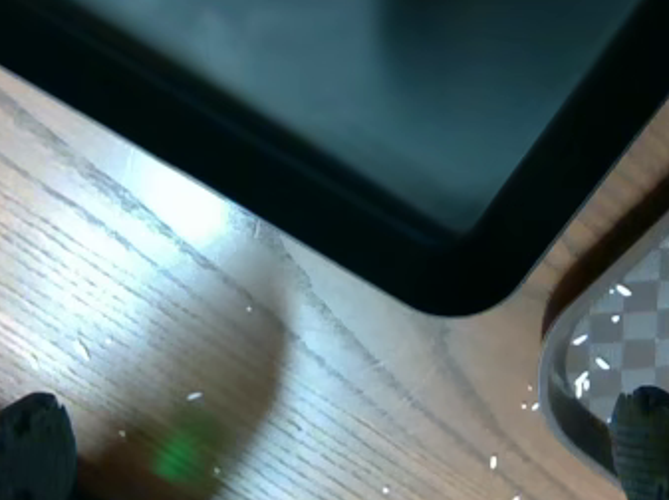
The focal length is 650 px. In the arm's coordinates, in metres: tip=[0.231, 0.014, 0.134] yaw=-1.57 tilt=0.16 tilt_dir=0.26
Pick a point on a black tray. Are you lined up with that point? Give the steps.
Black tray: pixel (294, 20)
Going straight down, the gripper lands at: (350, 173)
Error right in the picture ≈ -0.020 m
Error up in the picture ≈ 0.053 m
Picture right, in the arm's axes = (cos(yaw), sin(yaw)) = (cos(-1.57), sin(-1.57)) = (0.001, -1.000)
Picture up, in the arm's axes = (-sin(yaw), cos(yaw)) = (1.000, 0.001)
Move = error right × picture right + error up × picture up = -0.020 × (0.001, -1.000) + 0.053 × (1.000, 0.001) = (0.053, 0.020) m
Goal = tip + move = (0.231, 0.014) + (0.053, 0.020) = (0.284, 0.034) m
Length of the move = √(0.053² + 0.020²) = 0.057 m
Lined up (within 0.02 m)? 0.057 ≥ 0.02, so no
